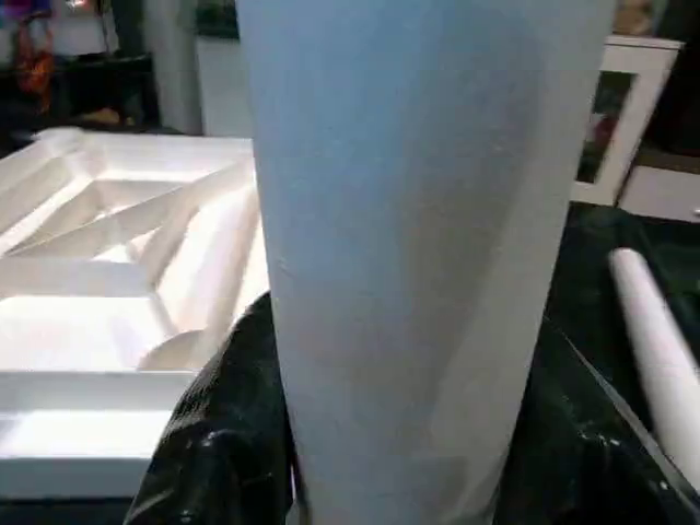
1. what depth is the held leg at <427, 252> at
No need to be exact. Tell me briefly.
It's 2 in away.
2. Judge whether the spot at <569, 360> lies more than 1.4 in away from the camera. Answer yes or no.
yes
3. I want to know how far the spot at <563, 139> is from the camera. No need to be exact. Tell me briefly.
It's 2 in away.
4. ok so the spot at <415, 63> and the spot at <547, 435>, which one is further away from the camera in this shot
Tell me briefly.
The spot at <547, 435>, it's more distant.
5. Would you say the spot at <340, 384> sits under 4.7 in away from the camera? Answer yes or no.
yes
